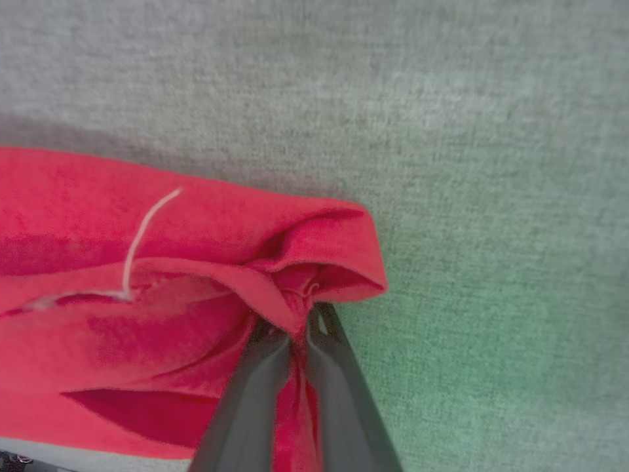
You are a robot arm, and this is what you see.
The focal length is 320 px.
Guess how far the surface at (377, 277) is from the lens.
about 2.8 in

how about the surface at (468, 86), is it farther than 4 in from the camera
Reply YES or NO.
NO

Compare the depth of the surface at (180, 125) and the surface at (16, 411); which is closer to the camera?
the surface at (180, 125)

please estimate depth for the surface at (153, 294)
about 3.0 in

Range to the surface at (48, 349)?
about 3.2 in

